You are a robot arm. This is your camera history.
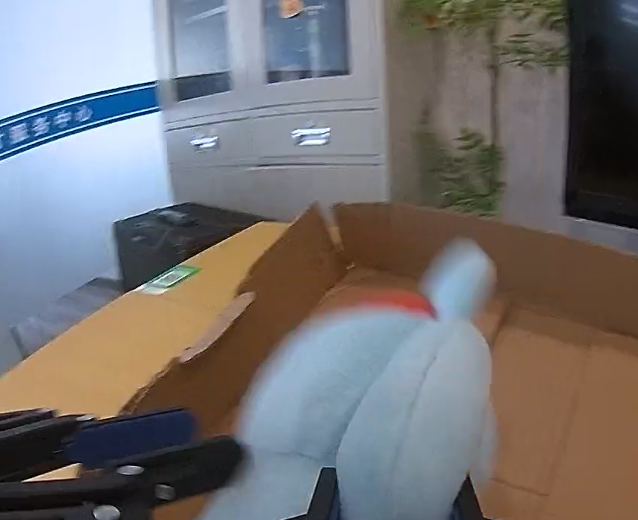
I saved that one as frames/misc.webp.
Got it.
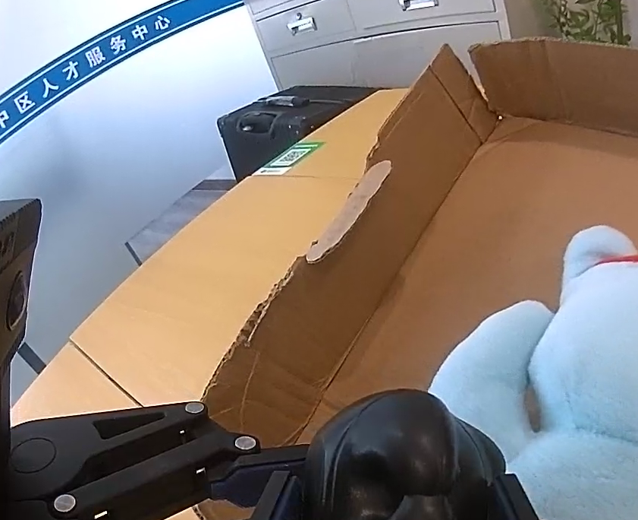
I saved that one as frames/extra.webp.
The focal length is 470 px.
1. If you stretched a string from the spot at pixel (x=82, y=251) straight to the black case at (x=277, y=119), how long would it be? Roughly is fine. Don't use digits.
Seventy-seven centimetres.
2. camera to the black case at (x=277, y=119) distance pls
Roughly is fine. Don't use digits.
One hundred seventeen centimetres.
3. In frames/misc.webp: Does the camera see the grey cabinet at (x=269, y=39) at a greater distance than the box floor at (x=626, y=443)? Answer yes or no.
Yes.
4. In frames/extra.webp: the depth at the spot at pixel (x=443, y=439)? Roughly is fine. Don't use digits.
Nine centimetres.
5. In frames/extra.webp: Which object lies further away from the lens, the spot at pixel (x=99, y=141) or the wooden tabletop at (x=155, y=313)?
The spot at pixel (x=99, y=141).
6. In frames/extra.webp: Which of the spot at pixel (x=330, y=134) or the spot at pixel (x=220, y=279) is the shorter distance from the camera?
The spot at pixel (x=220, y=279).
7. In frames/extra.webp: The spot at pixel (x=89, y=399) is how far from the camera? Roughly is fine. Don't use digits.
Forty-eight centimetres.
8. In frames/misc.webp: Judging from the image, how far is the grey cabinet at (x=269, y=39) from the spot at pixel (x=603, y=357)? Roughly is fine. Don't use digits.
One hundred twenty-three centimetres.
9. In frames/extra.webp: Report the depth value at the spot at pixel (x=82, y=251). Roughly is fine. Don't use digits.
One hundred forty centimetres.
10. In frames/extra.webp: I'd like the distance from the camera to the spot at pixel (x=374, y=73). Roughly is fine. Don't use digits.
One hundred twenty-six centimetres.
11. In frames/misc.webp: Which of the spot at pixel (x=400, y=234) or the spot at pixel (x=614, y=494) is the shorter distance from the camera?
The spot at pixel (x=614, y=494).
